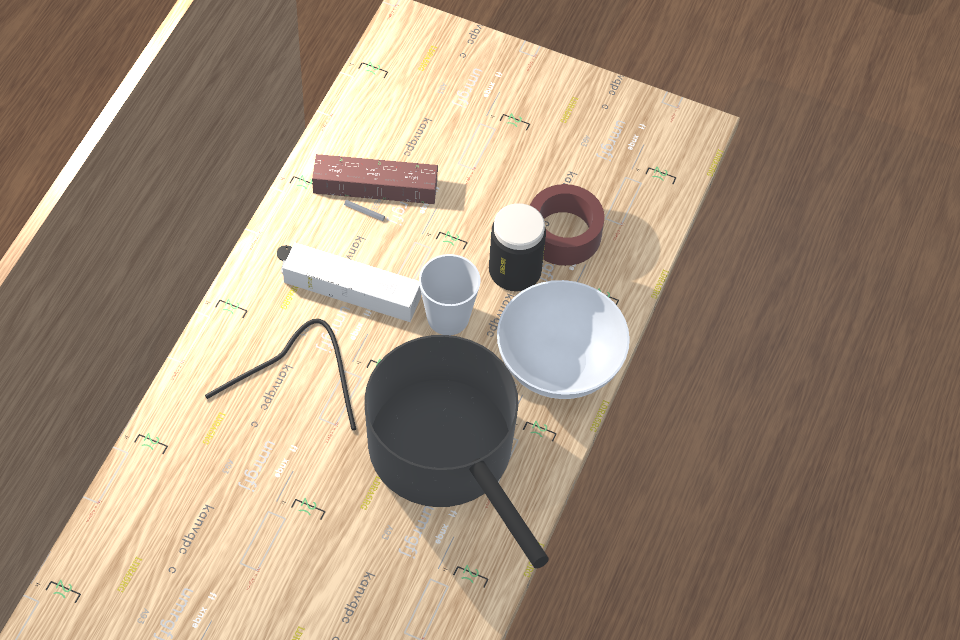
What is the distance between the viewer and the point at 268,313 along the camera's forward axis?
2.678 metres

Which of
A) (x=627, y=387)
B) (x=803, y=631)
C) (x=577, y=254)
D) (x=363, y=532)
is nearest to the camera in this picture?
(x=363, y=532)

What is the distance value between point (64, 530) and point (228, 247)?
870 mm

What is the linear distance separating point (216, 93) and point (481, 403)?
696 mm

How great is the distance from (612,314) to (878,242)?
4.449 feet

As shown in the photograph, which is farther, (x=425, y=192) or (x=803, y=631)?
(x=803, y=631)

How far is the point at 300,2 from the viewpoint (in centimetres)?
410.6

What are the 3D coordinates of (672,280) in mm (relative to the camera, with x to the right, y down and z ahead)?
(379, -78, 3772)

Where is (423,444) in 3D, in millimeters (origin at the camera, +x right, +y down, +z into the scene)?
(-76, 167, 2576)

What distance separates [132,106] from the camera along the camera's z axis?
2.651 m

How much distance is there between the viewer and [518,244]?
2609 millimetres

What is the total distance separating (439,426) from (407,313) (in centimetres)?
17.4

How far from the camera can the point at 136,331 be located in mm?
2991

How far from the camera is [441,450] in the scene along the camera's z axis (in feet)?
8.438

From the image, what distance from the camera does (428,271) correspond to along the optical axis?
2.625m

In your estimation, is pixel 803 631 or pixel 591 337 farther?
pixel 803 631

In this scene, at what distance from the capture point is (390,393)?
260.1 centimetres

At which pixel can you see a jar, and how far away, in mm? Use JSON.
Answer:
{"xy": [517, 247], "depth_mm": 2614}
